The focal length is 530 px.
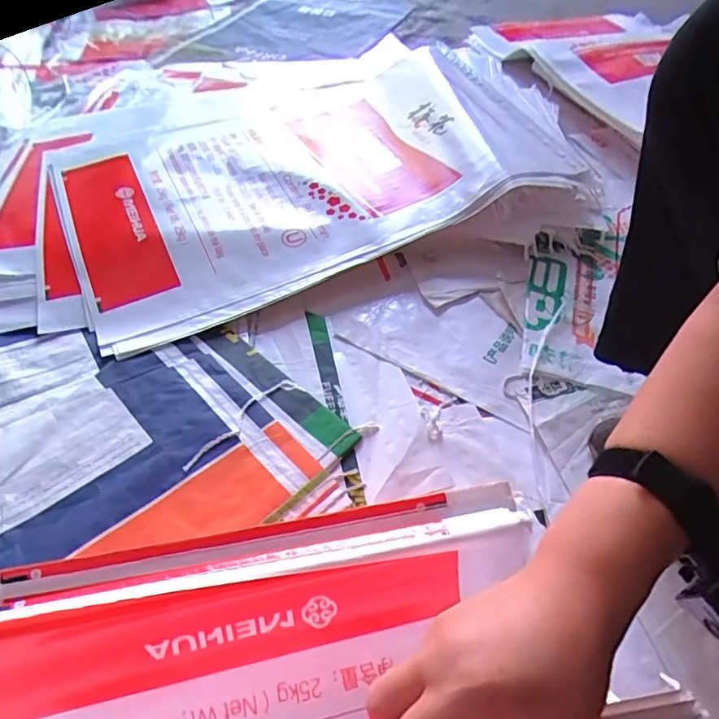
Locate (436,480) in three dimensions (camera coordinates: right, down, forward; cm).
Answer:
(8.7, 13.7, 60.6)

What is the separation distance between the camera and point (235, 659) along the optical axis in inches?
17.01

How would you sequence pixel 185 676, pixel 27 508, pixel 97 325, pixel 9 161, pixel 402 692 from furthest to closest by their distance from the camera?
1. pixel 9 161
2. pixel 97 325
3. pixel 27 508
4. pixel 185 676
5. pixel 402 692

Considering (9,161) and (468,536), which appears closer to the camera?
(468,536)

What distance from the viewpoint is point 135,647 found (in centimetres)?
41.4

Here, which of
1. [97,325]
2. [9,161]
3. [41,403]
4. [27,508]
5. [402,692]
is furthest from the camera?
[9,161]

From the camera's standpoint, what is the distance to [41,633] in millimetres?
402

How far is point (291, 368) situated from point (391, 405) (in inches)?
5.84

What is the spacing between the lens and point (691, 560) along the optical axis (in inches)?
11.72

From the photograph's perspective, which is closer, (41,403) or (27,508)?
(27,508)

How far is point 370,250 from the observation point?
82.0cm

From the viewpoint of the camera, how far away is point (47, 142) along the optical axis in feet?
3.553

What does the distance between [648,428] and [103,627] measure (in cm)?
41.5

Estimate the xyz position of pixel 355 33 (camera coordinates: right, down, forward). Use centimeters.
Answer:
(-1.3, -95.8, 156.4)

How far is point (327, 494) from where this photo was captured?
1.917 ft

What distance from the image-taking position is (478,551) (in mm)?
469

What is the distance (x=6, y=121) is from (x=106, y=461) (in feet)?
3.210

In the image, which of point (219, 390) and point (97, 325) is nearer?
point (219, 390)

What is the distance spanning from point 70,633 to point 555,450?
514mm

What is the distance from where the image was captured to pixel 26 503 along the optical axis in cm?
56.1

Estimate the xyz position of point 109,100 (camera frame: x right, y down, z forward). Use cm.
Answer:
(-59.6, -61.7, 126.8)

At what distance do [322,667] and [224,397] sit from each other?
1.103ft

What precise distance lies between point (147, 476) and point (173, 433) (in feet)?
0.192
